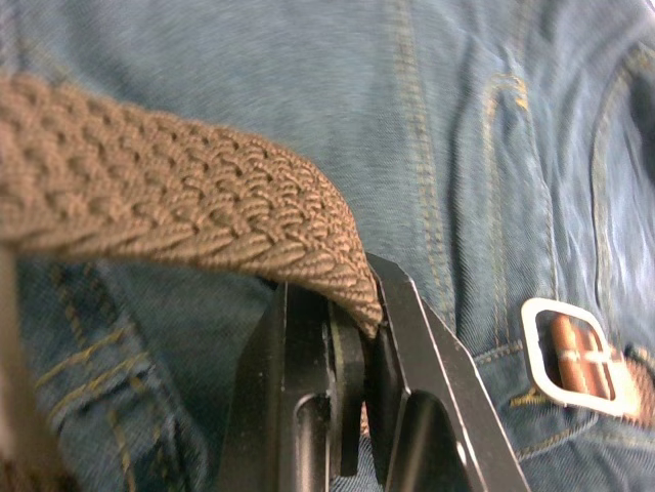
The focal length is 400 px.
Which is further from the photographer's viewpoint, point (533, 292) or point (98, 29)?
point (533, 292)

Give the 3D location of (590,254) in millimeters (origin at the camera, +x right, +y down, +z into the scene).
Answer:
(151, 6, 228)

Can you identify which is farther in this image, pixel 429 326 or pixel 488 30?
pixel 488 30

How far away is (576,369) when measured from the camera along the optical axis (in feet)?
0.548

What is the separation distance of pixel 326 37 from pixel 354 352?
140 mm

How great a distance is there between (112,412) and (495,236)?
16.0 cm

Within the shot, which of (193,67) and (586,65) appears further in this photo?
(586,65)

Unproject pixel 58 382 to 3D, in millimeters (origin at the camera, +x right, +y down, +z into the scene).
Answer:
(-62, 32, 94)

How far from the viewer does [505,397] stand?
0.519 ft

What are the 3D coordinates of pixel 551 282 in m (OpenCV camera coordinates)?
(0.109, 0.018, 0.194)

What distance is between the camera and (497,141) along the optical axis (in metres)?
0.200

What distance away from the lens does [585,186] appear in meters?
0.250

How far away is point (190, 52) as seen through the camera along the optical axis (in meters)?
0.131

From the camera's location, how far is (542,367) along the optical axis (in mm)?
163

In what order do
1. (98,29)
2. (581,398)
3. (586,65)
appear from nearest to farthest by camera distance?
(98,29) → (581,398) → (586,65)

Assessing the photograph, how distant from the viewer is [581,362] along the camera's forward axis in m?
0.169

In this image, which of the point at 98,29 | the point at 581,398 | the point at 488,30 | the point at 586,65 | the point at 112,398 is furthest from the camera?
the point at 586,65

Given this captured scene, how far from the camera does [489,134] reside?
19.8 cm

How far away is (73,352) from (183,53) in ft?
0.311

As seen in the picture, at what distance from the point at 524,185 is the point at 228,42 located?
0.153m

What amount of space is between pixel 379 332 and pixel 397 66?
14.8 centimetres

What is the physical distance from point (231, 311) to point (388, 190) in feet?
0.263

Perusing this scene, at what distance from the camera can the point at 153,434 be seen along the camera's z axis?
0.097m
